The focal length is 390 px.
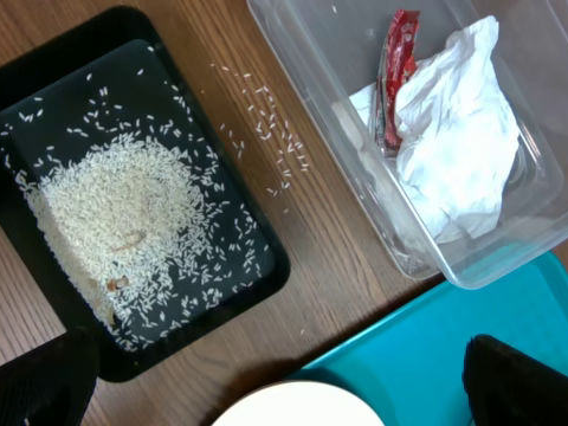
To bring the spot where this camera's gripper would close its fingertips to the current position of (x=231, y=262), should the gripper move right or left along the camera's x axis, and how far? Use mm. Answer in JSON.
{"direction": "left", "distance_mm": 48}

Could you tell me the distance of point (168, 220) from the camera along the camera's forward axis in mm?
350

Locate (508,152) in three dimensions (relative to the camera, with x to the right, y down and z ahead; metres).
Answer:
(0.201, -0.055, 0.343)

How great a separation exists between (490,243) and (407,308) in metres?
0.101

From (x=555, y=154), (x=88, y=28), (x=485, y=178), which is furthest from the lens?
(x=555, y=154)

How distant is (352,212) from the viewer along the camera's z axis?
14.48 inches

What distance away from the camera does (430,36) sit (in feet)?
1.206

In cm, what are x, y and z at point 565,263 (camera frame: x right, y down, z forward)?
(28.7, 5.1, 38.9)

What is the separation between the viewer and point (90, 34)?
31.5 cm

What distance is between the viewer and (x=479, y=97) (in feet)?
1.074

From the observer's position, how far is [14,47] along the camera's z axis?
338 millimetres

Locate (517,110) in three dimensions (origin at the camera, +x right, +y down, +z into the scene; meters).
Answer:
(0.227, -0.100, 0.372)

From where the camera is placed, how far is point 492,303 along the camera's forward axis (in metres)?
0.379

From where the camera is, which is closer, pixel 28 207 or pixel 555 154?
pixel 28 207

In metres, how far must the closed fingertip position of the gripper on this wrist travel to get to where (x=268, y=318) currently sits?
0.274

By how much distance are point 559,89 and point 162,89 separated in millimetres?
343

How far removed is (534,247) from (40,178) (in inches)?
15.95

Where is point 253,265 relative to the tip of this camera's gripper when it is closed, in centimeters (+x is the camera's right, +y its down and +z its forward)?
(-2.7, 1.5, 26.3)

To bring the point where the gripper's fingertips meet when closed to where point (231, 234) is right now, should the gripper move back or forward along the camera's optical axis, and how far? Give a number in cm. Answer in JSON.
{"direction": "forward", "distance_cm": 26.1}

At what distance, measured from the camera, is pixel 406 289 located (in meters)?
0.373

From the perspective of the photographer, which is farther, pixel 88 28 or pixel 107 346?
pixel 107 346

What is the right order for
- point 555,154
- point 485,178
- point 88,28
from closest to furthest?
point 88,28
point 485,178
point 555,154

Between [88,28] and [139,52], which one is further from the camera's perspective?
[139,52]

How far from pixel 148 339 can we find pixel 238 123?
0.704 ft

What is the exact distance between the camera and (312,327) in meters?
0.365

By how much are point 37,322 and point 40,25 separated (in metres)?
0.266

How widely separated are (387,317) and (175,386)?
0.681 ft
